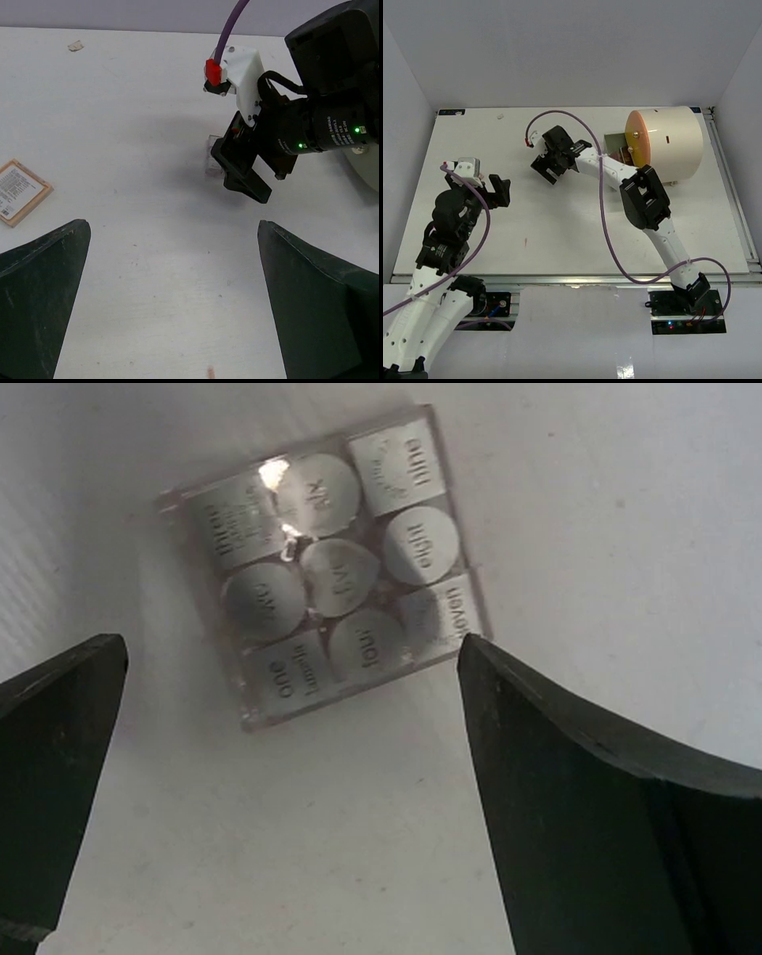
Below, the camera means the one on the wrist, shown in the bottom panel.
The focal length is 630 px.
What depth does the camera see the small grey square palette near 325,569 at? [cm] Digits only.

15.8

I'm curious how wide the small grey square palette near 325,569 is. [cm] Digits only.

7.0

